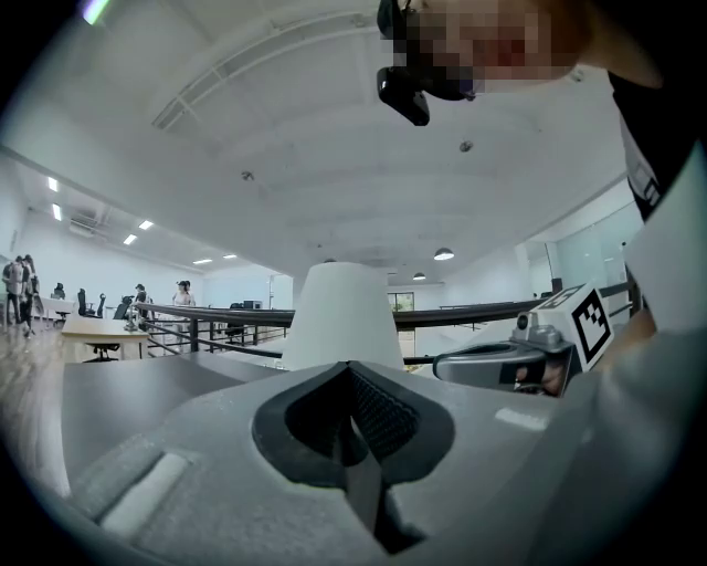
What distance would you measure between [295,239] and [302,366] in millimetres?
5647

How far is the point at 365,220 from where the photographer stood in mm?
4639

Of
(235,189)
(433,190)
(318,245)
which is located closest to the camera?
(235,189)

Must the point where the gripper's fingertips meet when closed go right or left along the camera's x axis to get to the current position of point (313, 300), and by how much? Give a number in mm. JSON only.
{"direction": "left", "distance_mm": 67}

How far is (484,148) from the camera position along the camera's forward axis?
2077 millimetres

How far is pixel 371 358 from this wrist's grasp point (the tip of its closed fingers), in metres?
0.118

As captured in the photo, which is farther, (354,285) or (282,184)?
(282,184)

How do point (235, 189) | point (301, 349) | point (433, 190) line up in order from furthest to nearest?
point (433, 190), point (235, 189), point (301, 349)

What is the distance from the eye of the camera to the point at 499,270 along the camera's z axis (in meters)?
3.742

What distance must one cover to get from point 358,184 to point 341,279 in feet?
12.261

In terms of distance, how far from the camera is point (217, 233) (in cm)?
258.1

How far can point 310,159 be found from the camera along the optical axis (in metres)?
2.623

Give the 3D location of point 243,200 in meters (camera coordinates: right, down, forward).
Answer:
(-2.330, -1.744, 3.020)

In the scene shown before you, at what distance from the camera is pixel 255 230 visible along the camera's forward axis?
3.580m

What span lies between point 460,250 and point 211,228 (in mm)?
7503

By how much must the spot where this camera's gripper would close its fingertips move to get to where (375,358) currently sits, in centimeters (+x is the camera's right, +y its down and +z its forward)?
(2.4, 5.3, 10.6)

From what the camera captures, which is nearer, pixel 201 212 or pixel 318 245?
pixel 201 212

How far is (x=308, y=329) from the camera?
229mm

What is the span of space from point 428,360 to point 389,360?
634 millimetres

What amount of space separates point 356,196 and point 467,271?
15.996ft

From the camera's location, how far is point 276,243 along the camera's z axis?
14.618 feet

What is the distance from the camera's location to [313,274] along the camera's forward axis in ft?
0.907

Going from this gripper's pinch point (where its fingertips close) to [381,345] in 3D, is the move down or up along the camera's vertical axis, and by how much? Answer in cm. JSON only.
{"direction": "down", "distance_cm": 3.9}

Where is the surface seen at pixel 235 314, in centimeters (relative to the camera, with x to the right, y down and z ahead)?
(-70.9, 20.2, 89.1)

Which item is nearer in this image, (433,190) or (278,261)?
(433,190)

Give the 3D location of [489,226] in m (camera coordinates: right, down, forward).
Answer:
(4.194, -1.689, 4.089)

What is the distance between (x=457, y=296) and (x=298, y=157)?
7002 millimetres
